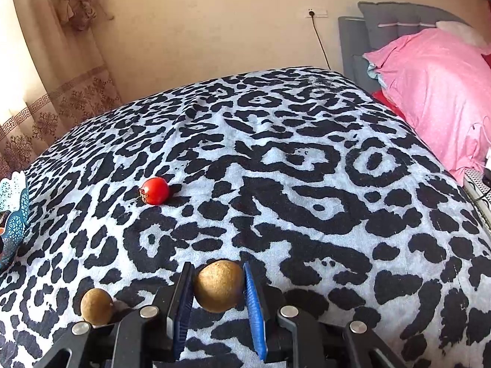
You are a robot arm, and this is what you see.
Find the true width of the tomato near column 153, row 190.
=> 2.8 centimeters.
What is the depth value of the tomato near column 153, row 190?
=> 20.6 centimeters.
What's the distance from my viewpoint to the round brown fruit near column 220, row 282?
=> 10.5 centimeters.
